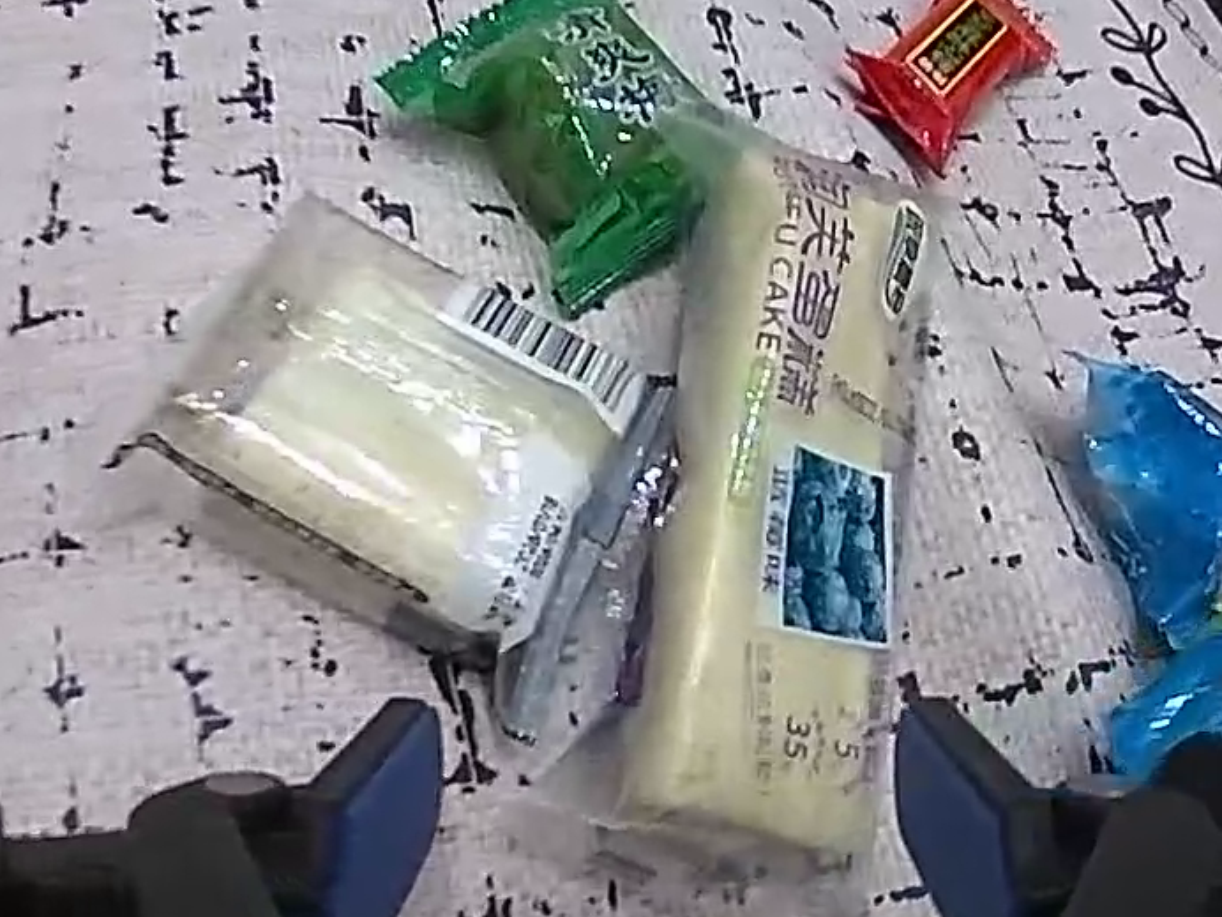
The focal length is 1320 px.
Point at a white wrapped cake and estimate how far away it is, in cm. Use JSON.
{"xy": [391, 419], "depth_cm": 19.0}
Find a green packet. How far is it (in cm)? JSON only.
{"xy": [576, 119], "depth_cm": 23.2}
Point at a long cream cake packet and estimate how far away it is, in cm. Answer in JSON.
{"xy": [797, 507], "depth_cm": 20.1}
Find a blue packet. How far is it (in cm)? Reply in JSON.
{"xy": [1168, 490], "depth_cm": 22.6}
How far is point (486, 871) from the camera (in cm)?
18.5
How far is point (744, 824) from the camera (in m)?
0.184
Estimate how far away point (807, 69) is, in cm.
27.8
